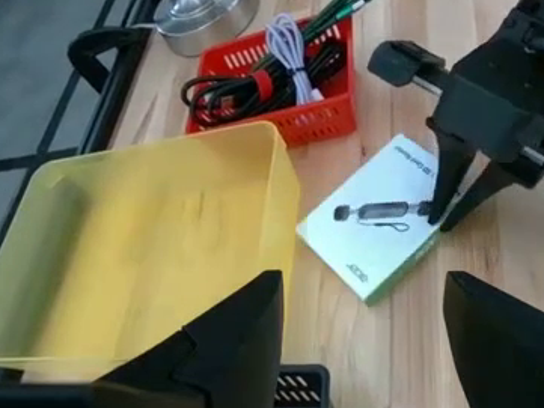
Along the viewing direction, how far away is the white box at pixel <375, 228>? [centimetres] Format: JSON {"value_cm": 36}
Along the viewing direction, how far away is point <207, 369>? [centimetres] Format: JSON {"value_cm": 6}
Along the viewing direction, how far away is point <457, 71>? [centimetres] Format: JSON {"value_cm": 24}
Along the viewing direction, how far away is point <140, 155>? [centimetres] Format: JSON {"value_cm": 45}
Along the viewing direction, how far away is point <273, 15>? [centimetres] Format: JSON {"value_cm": 58}
Along the viewing direction, how far away is point <110, 295>? [centimetres] Format: JSON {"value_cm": 45}
hey which is further back, point <64, 196> or point <347, 128>
Format: JSON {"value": "point <64, 196>"}
